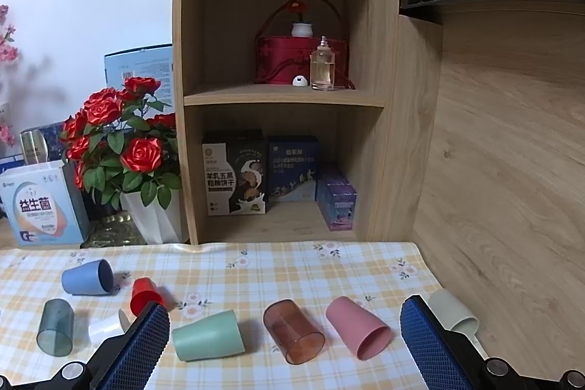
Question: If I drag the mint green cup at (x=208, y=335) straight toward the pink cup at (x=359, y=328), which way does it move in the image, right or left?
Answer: Right

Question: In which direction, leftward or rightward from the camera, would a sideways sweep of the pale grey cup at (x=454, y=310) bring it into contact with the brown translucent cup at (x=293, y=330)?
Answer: Leftward

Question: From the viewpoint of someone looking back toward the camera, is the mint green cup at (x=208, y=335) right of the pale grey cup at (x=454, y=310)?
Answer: Yes

